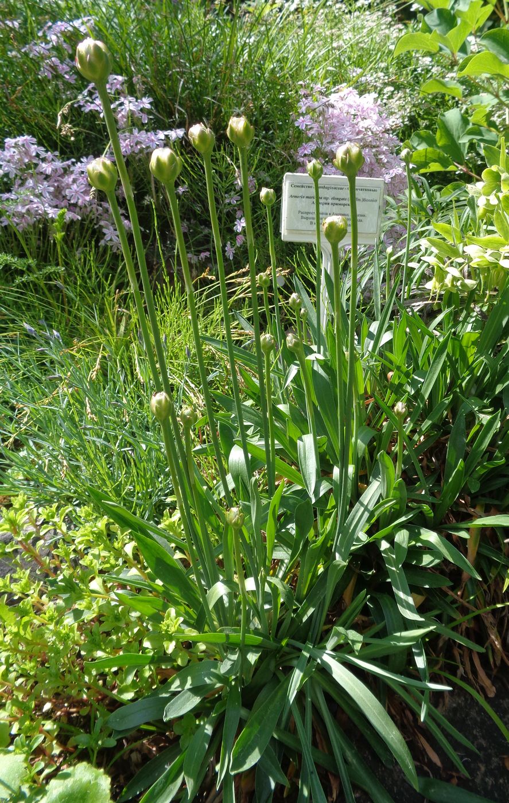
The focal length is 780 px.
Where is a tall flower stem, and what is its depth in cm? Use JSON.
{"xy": [164, 425], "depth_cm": 61.4}
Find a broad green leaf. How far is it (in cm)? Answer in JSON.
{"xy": [371, 712], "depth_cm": 71.5}
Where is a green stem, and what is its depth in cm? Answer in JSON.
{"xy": [141, 263], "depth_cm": 60.2}
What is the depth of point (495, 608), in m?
0.943
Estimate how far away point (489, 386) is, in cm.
103.7
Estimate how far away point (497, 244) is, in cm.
91.7
